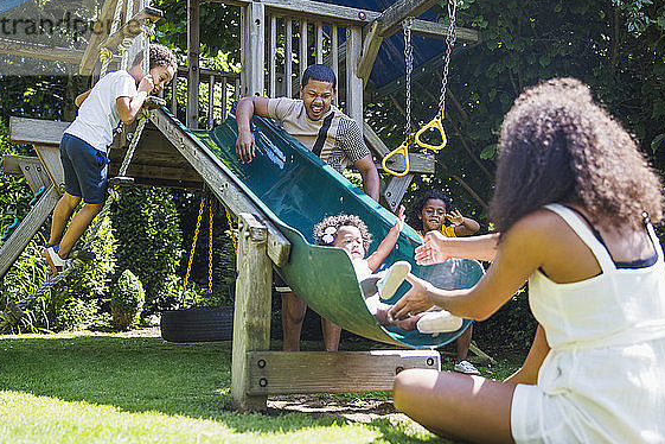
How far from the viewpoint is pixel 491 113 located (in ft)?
19.1

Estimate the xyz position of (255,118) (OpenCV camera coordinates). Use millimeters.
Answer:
(-507, -682, 4880)

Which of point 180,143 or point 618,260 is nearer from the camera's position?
point 618,260

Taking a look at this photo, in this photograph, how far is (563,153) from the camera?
1.95 metres

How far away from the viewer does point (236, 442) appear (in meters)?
2.26

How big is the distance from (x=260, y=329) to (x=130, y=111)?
5.35ft

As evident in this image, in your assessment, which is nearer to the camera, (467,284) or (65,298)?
(467,284)

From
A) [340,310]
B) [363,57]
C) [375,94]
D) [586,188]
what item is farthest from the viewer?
[375,94]

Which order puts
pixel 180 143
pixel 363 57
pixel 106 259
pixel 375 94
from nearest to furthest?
pixel 180 143 < pixel 363 57 < pixel 375 94 < pixel 106 259

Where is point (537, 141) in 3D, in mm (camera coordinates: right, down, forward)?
(541, -211, 1969)

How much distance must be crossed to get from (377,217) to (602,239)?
72.0 inches

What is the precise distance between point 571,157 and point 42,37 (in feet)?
31.6

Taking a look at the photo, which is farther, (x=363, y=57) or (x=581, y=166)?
(x=363, y=57)

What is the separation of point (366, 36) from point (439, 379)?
3781 millimetres

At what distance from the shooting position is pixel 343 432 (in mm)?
2497

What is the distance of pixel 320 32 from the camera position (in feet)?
18.0

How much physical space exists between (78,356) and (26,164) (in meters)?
1.42

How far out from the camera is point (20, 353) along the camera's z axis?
546 centimetres

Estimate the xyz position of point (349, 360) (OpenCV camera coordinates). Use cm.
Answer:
(7, 58, 310)

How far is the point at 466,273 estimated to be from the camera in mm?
2984

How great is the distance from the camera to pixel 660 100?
483cm

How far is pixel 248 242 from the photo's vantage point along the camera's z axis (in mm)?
3146

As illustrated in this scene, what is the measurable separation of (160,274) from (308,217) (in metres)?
5.06
